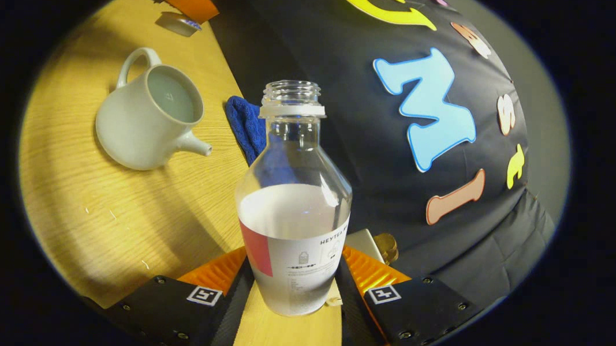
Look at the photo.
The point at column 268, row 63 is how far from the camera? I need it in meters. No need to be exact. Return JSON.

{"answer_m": 0.39}

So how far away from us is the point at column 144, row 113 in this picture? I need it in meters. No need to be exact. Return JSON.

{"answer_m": 0.07}

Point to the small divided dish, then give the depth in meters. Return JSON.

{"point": null, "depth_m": null}

